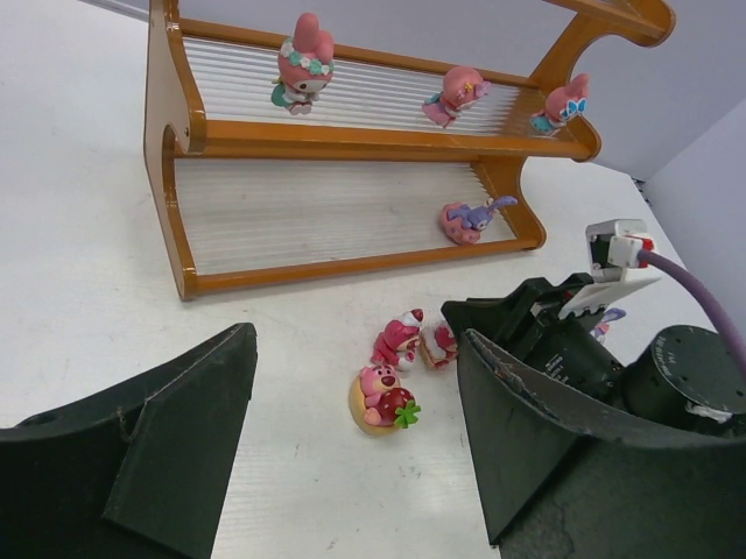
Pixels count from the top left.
What is the fingertip distance to the flower collar @ [317, 69]? I need it in cm. Format: JSON Answer: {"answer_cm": 26.1}
